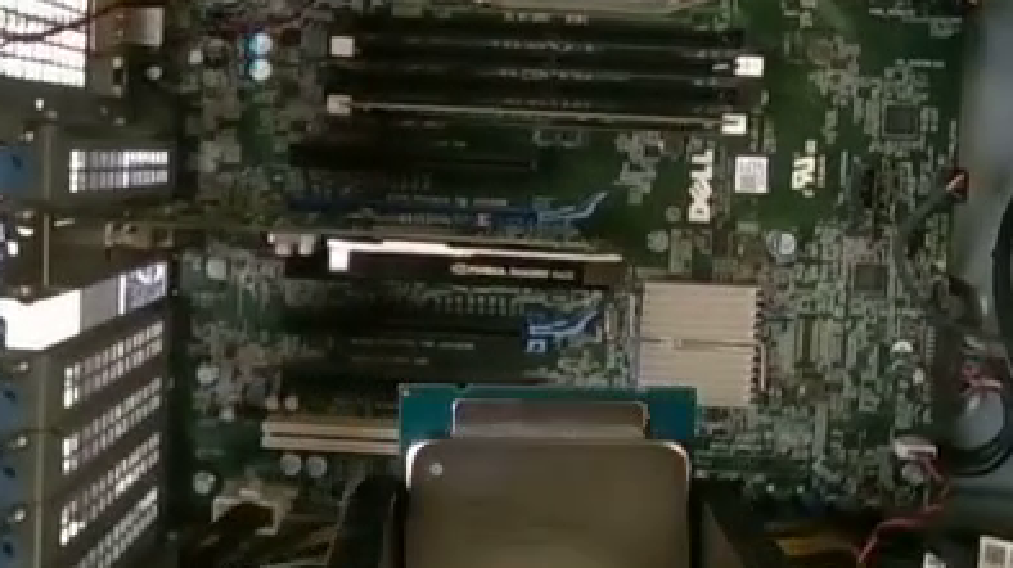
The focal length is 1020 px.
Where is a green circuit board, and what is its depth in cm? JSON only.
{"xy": [399, 104], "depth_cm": 36.1}
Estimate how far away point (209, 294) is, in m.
0.38
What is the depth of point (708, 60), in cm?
36.6
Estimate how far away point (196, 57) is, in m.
0.36
